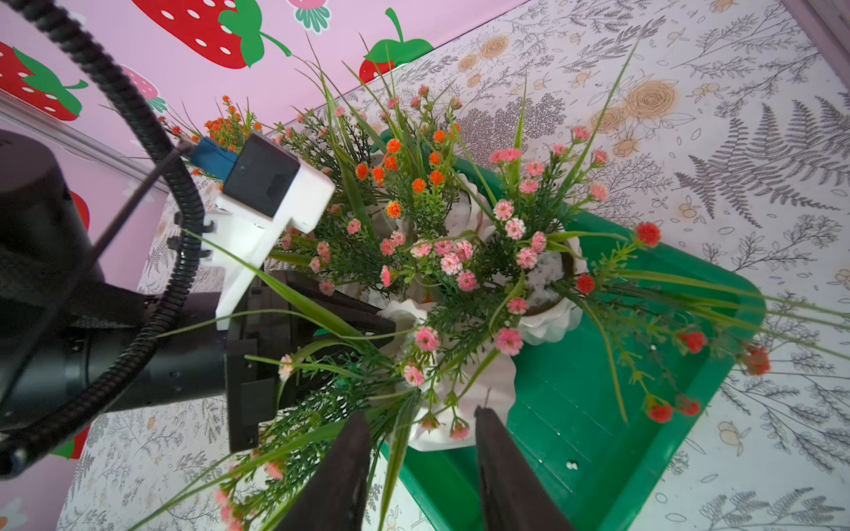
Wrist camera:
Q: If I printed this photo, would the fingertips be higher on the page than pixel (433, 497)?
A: yes
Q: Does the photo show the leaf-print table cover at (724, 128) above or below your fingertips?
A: above
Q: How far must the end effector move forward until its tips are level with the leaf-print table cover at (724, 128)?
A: roughly 23.0 centimeters
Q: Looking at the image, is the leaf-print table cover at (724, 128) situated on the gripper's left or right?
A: right
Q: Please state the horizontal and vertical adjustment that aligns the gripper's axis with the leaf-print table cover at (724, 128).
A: right: 27.3 centimeters / up: 6.8 centimeters
